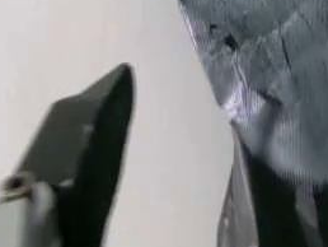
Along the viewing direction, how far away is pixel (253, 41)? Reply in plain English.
Somewhere near 12.6 cm.
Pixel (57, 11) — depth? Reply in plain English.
That's 27.2 cm.
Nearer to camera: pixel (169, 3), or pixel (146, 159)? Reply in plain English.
It's pixel (169, 3).
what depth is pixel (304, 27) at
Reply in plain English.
The depth is 11.8 cm.
